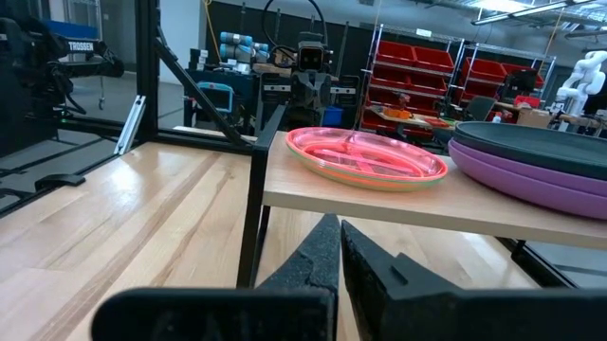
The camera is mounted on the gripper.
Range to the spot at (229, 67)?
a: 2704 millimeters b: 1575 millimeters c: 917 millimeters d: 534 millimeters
a
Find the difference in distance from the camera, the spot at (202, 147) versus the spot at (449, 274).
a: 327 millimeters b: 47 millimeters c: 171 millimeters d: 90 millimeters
a
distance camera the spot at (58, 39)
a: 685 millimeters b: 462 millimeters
a
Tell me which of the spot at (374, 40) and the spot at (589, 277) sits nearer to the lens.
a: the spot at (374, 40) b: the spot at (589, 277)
b
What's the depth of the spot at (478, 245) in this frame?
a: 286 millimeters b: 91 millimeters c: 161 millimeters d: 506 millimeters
d
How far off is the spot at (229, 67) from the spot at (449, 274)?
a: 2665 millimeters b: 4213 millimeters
a
